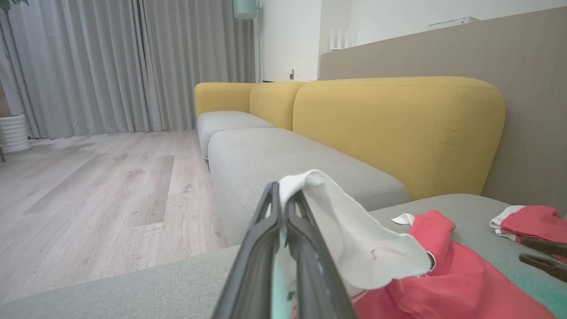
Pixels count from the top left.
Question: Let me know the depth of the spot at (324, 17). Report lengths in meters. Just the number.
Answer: 1.75

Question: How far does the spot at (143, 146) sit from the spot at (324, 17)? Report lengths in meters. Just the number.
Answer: 2.15

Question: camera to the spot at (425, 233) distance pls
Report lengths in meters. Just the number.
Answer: 0.35

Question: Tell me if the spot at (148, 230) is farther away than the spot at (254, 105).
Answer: no

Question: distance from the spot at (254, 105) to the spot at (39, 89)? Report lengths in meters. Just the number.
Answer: 2.63

